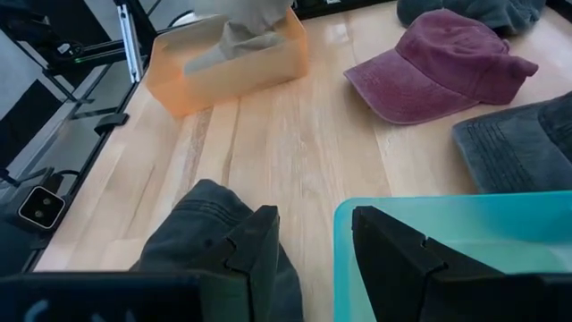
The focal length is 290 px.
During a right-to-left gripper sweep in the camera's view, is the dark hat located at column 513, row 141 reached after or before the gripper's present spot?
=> before
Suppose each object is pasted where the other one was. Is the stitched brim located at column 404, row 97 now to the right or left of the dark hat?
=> right
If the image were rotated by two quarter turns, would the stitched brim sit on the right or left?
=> left
